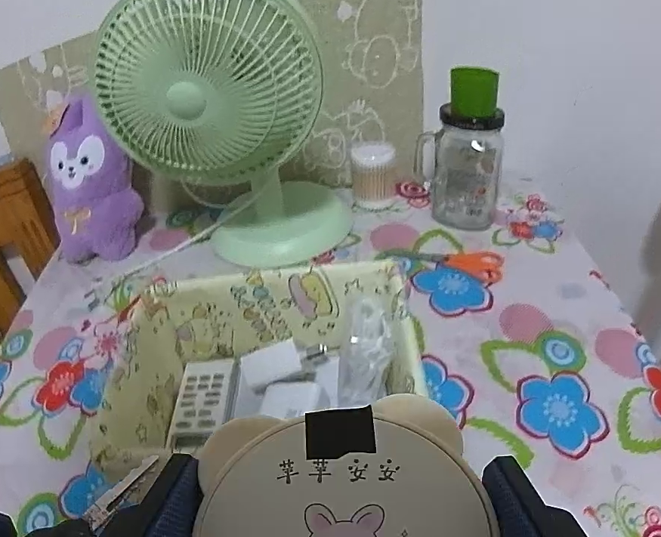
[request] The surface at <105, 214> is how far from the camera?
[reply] 54.0 centimeters
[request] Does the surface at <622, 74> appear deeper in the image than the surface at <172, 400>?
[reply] yes
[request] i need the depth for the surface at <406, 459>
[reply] 10.6 centimeters
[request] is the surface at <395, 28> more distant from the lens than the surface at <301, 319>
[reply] yes
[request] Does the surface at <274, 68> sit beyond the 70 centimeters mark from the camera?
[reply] no
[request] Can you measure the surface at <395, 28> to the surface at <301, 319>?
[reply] 40.1 centimeters
